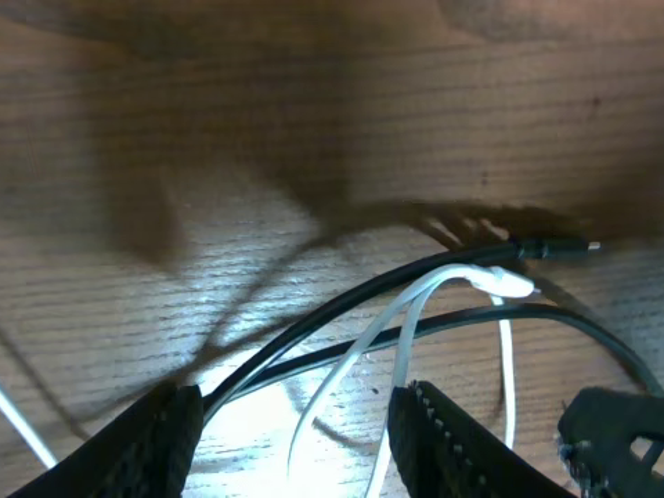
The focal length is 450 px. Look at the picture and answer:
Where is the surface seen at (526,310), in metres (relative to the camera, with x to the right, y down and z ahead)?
(0.061, 0.020, 0.147)

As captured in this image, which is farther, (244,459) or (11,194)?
(244,459)

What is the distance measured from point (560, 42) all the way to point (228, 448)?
15.4 cm

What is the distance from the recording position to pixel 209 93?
11.0 centimetres

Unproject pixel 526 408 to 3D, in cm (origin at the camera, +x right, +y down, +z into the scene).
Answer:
(6.8, 5.7, 16.4)

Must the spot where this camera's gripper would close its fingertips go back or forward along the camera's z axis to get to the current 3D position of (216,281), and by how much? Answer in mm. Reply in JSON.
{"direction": "forward", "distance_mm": 29}

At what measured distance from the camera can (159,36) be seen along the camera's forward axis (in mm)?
103

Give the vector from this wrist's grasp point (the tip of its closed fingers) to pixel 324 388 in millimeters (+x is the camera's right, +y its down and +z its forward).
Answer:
(6, 7, 36)

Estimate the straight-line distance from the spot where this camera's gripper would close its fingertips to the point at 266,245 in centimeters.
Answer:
4.6

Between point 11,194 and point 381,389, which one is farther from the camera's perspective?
point 381,389

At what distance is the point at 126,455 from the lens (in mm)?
65

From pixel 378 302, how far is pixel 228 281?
4.5 centimetres

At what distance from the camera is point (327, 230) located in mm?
127

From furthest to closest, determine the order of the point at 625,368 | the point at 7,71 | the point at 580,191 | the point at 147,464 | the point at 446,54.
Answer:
the point at 625,368 > the point at 580,191 > the point at 446,54 > the point at 7,71 > the point at 147,464

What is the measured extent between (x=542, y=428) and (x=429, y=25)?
142 millimetres

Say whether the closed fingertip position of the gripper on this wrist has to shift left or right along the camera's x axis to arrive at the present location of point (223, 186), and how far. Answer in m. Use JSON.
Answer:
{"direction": "left", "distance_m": 0.020}

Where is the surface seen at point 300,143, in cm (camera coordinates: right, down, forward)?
(-0.9, -2.8, 11.8)

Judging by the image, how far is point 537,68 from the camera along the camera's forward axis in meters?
0.128

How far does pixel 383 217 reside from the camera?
13.0 cm

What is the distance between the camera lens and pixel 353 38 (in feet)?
0.374

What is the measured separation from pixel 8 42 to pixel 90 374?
8.8 centimetres

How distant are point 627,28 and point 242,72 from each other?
108mm

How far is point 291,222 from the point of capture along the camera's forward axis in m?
0.124

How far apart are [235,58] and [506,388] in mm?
136

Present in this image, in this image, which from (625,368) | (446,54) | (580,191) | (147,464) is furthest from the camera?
(625,368)

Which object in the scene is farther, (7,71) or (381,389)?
(381,389)

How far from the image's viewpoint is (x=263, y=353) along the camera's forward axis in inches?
5.06
